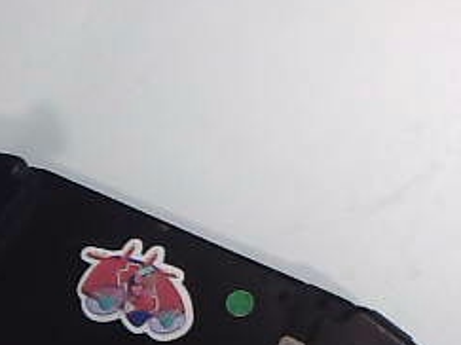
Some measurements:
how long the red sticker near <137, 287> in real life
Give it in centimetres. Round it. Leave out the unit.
4
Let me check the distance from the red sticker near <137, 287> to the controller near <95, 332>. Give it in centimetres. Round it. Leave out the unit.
2
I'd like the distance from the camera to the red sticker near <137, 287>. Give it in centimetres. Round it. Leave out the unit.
31
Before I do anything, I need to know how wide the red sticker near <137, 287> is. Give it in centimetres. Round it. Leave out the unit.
3
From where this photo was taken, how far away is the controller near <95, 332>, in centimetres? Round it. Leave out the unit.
31
